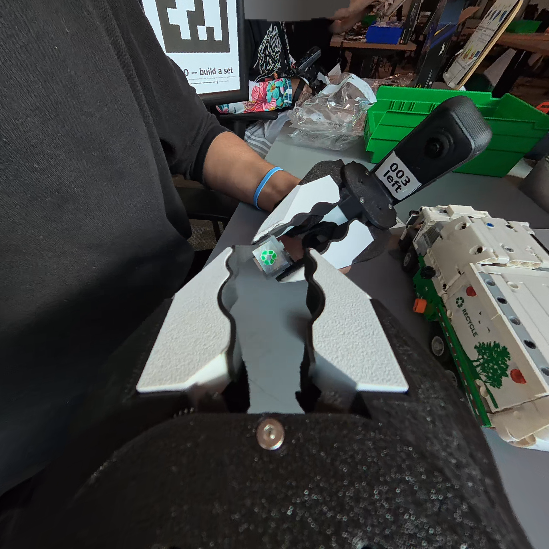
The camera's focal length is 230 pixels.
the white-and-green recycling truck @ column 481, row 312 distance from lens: 6.7 inches
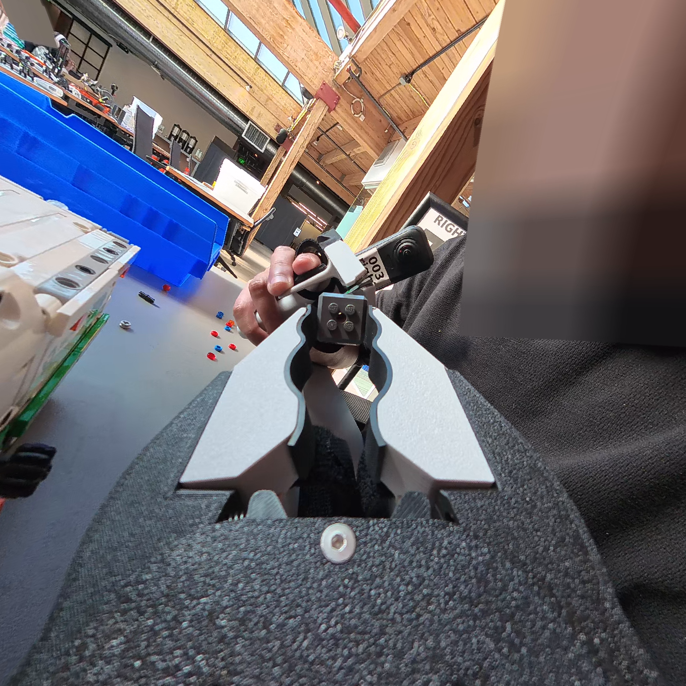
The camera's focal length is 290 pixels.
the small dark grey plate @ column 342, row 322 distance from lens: 5.4 inches
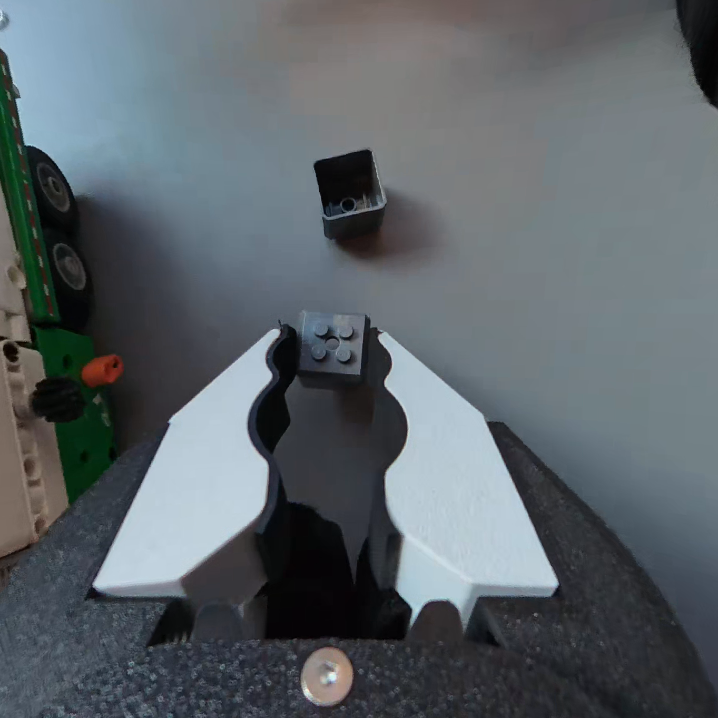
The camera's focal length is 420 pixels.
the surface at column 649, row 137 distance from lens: 7.3 inches
